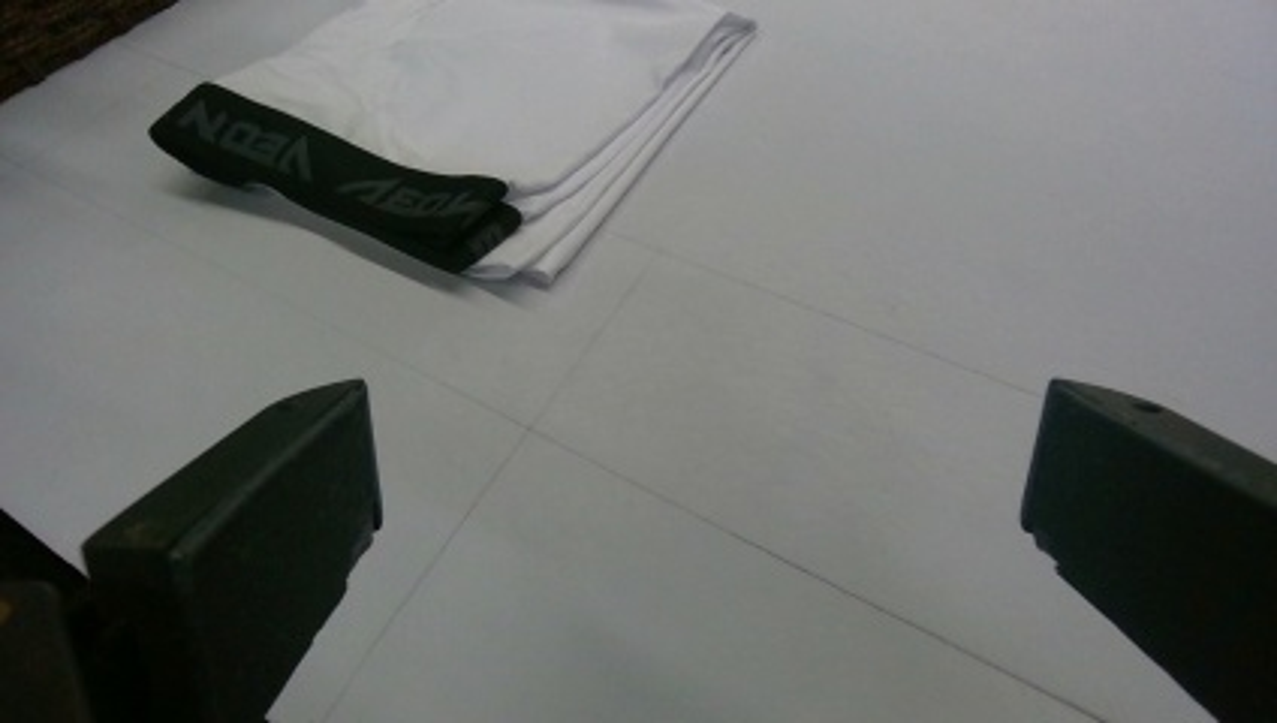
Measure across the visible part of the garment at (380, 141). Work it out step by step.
Physical size ~ 22.1 cm
Opposite edges: (158, 141), (664, 141)
Size in the image = 664 - 158 = 506 px
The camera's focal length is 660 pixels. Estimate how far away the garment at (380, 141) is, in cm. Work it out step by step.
Distance from the camera = focal length * physical size / size in the image = 660 * 22.1 / 506 = 28.8 cm
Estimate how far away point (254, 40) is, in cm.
36.8
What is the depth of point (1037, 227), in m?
0.264
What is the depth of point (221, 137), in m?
0.281
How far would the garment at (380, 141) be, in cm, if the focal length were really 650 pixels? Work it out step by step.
Distance from the camera = focal length * physical size / size in the image = 650 * 22.1 / 506 = 28.4 cm
